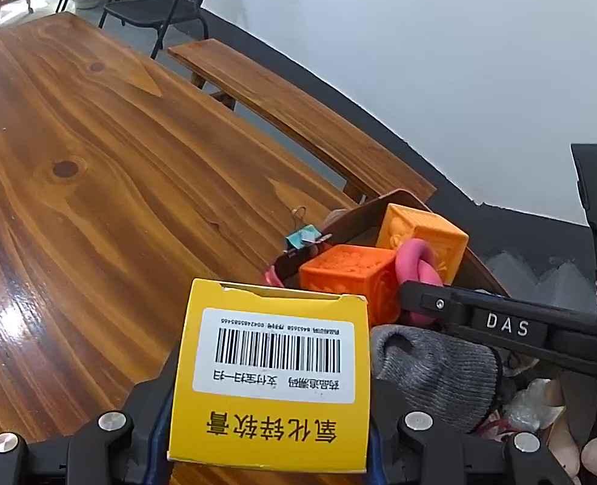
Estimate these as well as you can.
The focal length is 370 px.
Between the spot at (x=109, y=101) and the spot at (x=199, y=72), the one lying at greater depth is the spot at (x=199, y=72).
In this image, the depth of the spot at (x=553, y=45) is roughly 97.0 cm.
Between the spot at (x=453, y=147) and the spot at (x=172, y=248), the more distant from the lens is the spot at (x=453, y=147).
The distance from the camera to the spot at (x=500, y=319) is 15.0 cm.
